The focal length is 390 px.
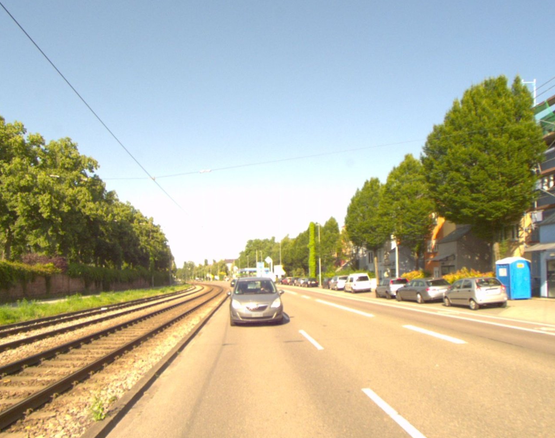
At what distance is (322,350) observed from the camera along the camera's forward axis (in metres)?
8.54

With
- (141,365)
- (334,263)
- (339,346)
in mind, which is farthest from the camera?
(334,263)

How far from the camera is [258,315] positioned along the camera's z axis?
464 inches

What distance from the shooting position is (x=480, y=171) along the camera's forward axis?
24.1 meters

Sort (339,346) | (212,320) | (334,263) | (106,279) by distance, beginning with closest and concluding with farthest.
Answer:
(339,346) < (212,320) < (106,279) < (334,263)

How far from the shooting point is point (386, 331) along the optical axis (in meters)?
11.1

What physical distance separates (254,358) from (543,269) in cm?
2022

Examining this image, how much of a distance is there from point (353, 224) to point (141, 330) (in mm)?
36495

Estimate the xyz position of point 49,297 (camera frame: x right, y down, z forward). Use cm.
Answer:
(-1758, 599, 2829)

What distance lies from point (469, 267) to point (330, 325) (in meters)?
21.5

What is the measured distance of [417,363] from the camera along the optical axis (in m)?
6.98

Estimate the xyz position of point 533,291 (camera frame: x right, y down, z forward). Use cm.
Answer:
(1620, 481, 2616)

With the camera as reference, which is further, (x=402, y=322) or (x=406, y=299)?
(x=406, y=299)

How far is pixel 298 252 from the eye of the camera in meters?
77.4

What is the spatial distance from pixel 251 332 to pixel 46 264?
2675cm

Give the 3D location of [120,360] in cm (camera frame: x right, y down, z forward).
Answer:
(-333, 300, 775)

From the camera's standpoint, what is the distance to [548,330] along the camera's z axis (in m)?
12.4

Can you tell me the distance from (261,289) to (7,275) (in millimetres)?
18033

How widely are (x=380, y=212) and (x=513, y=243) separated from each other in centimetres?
1188

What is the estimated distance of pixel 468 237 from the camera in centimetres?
3060

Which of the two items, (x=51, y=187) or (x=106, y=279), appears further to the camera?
(x=106, y=279)

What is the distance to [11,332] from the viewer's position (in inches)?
475

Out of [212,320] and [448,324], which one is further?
[212,320]
